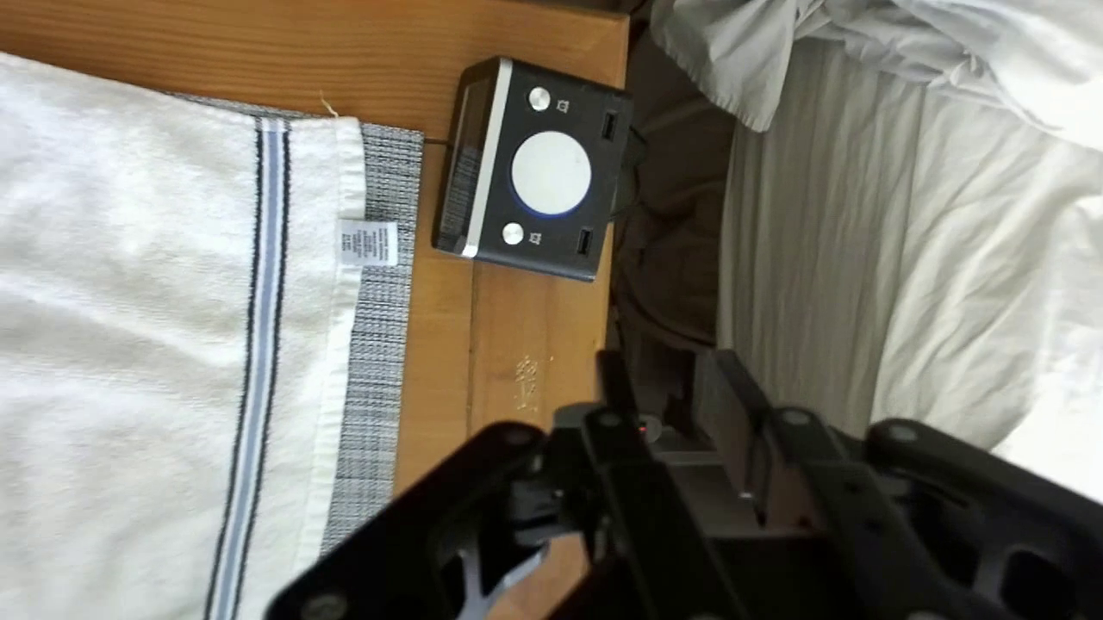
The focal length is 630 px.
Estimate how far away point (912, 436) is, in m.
0.118
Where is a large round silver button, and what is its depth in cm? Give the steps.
Pixel: (552, 172)
Edge pixels: (551, 131), (551, 213)
Apparent size = 213 - 131 = 82 px
Physical size ≈ 3.9 cm
Depth = focal length × physical size / apparent size = 630 × 3.9 / 82 = 30.0 cm
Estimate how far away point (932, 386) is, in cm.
47.5
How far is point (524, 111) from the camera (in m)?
0.300
